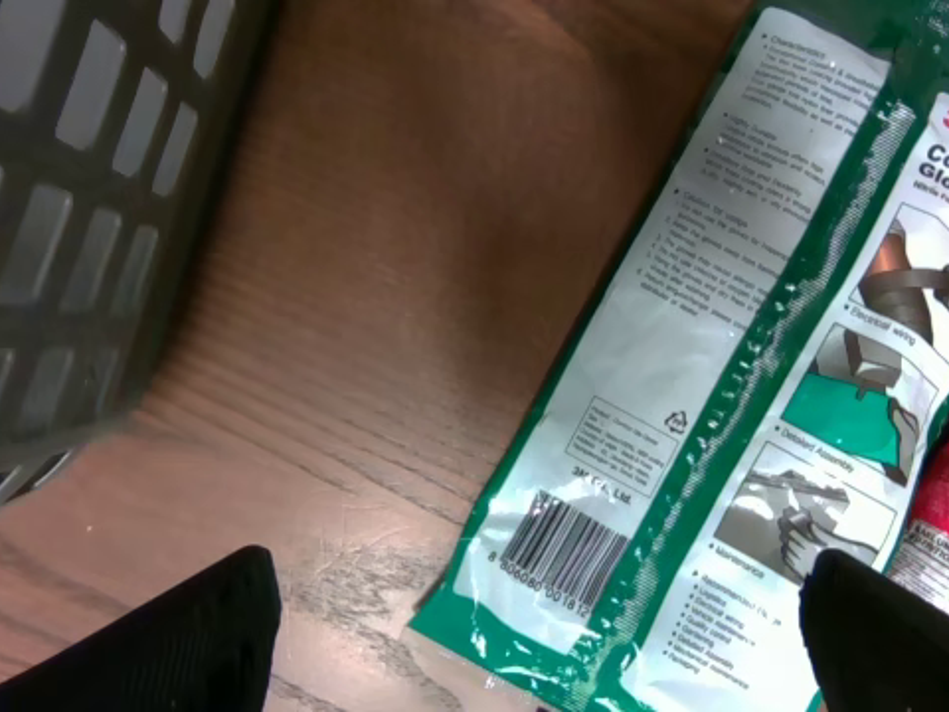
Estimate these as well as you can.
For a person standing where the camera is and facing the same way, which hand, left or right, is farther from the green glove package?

left

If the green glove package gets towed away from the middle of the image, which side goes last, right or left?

left

